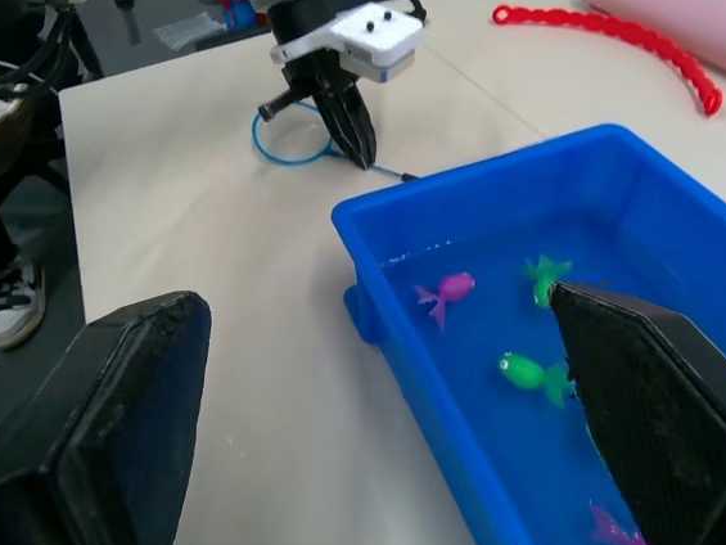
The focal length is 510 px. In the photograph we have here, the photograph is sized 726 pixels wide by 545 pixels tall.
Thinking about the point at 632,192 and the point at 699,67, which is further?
the point at 699,67

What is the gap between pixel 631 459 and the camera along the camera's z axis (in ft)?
0.240

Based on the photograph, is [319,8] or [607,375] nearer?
[607,375]

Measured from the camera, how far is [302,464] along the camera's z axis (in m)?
0.270

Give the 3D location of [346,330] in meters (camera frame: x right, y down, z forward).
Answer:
(-0.010, 0.036, 0.316)

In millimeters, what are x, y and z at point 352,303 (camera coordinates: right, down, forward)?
(-7, 20, 317)

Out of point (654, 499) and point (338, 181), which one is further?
point (338, 181)

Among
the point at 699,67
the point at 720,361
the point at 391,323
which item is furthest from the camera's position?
the point at 699,67

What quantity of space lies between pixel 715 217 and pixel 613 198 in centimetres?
6.9

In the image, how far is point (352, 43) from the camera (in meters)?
0.331

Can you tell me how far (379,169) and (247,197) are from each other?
114mm

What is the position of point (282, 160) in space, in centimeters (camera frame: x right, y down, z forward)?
(-7.2, -10.0, 44.2)

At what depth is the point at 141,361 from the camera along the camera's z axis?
6.6cm

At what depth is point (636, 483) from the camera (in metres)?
0.073

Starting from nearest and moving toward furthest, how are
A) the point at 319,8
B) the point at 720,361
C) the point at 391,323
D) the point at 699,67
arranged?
1. the point at 720,361
2. the point at 391,323
3. the point at 319,8
4. the point at 699,67

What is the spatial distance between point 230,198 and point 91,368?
1.224ft

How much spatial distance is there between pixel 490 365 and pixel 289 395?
116mm

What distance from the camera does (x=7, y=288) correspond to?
1.061 meters

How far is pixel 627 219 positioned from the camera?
1.059 ft

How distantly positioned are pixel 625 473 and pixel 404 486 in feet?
0.653

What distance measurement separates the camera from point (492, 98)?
19.79 inches

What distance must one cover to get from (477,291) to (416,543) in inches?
5.75

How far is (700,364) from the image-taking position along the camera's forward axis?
6.4 centimetres
